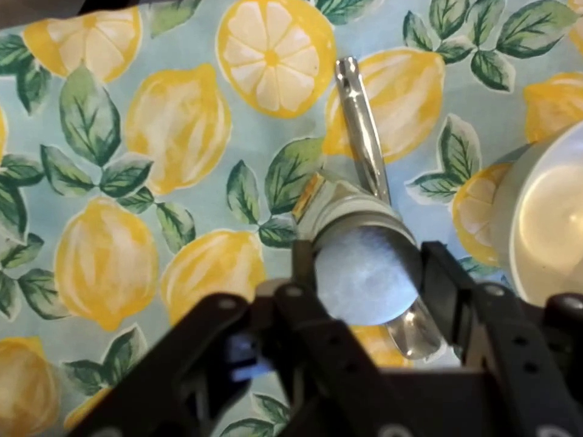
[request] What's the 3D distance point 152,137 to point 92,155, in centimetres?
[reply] 4.0 centimetres
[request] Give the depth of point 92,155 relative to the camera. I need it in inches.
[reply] 11.4 inches
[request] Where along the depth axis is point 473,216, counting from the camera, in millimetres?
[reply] 309 millimetres
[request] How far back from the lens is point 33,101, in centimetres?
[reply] 28.3 centimetres
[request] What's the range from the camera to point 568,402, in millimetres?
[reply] 77 millimetres
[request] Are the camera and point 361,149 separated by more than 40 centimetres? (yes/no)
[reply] no
